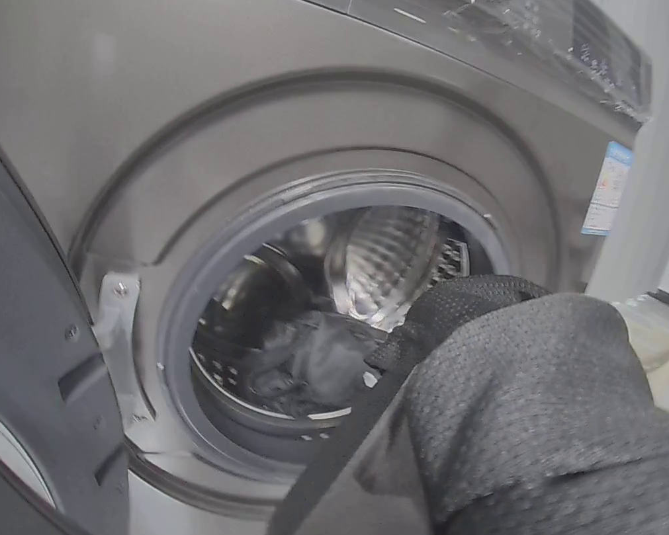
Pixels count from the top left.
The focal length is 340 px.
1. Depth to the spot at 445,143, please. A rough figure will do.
23 centimeters
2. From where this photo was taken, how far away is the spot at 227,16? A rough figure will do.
16 centimeters
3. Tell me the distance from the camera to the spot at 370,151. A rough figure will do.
22 centimeters
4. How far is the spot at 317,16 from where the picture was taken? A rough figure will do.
17 centimeters
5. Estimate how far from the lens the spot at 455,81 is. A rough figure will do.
20 centimeters
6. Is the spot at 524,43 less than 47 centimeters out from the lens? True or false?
True
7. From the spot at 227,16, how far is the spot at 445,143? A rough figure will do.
17 centimeters
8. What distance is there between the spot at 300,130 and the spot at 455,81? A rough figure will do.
11 centimeters
